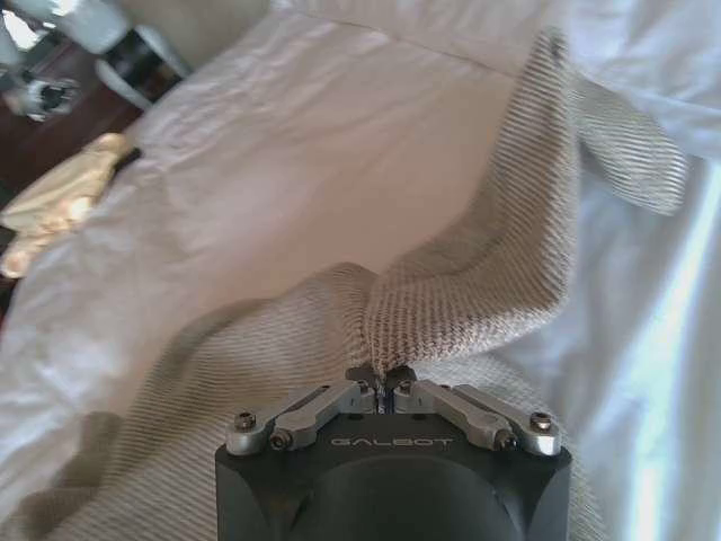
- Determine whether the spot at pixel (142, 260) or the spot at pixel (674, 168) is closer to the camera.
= spot at pixel (674, 168)
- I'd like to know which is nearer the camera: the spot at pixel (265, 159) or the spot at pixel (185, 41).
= spot at pixel (265, 159)
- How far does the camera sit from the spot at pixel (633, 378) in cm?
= 29.5
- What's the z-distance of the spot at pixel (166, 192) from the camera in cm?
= 96.6
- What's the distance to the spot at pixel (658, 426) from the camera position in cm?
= 27.3
